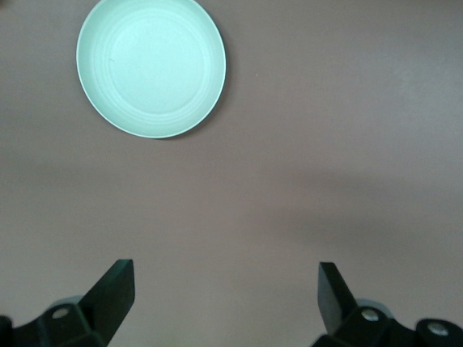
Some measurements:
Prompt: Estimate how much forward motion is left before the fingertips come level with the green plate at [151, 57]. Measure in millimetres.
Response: Something like 356 mm.

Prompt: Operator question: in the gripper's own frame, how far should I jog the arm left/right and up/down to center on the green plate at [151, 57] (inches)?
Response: It's 6 in to the left and 7 in up in the gripper's frame.

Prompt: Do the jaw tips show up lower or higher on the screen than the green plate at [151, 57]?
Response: In the frame, the jaw tips appear lower than the green plate at [151, 57].

